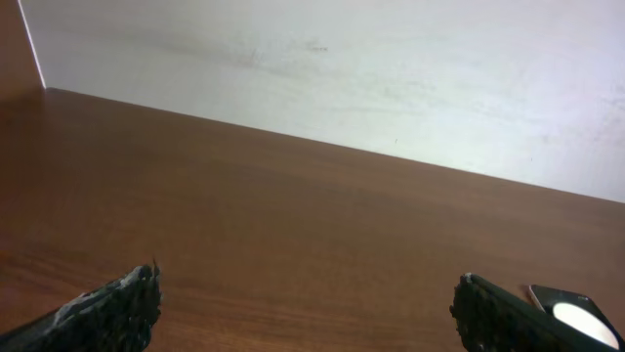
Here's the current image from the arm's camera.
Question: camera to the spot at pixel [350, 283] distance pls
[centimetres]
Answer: About 33.2 cm.

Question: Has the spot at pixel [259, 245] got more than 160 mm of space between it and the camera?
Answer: Yes.

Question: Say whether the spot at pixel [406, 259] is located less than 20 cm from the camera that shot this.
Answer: No.

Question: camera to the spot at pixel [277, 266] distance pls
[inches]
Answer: About 13.1 in.

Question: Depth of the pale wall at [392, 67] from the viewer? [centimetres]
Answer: About 55.6 cm.

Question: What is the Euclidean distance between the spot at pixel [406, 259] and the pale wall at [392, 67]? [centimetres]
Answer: About 34.1 cm.

